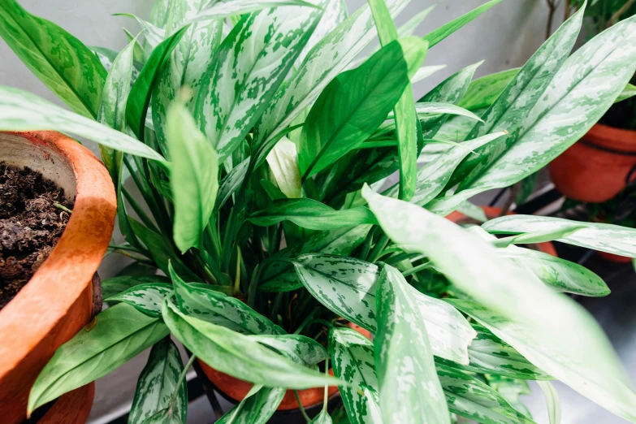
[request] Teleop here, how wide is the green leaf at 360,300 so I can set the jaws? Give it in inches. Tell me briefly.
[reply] roughly 2.1 in
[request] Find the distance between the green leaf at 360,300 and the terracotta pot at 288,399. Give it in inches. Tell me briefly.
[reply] Approximately 7.8 in.
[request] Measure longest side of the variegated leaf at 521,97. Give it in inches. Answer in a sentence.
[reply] It's 8.8 in long.
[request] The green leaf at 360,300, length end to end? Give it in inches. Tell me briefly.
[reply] 6.9 in, roughly.
